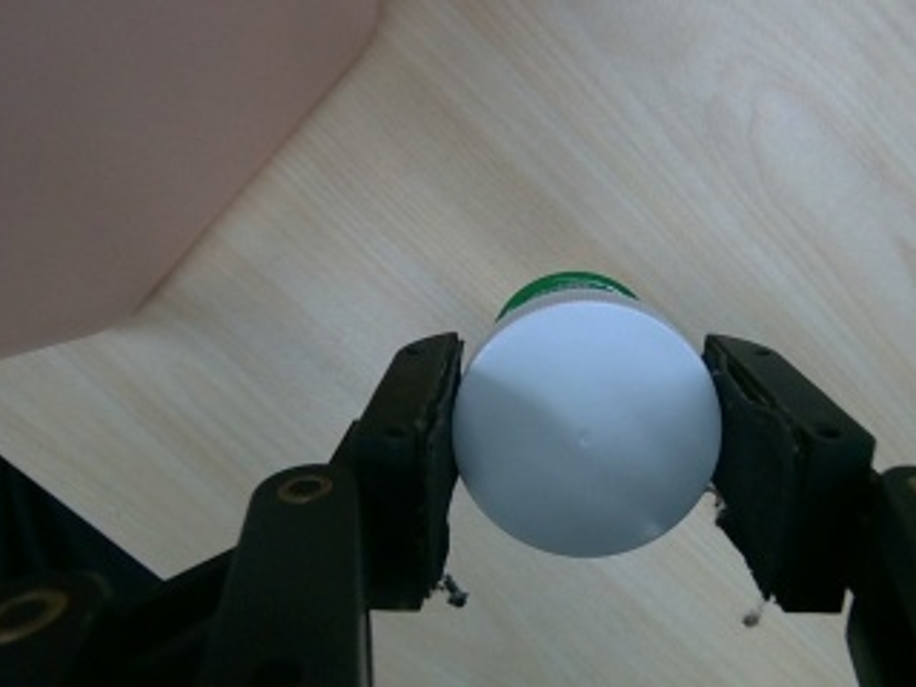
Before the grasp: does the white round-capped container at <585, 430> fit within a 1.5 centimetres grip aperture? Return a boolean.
false
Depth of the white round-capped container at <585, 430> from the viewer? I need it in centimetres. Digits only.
8.2
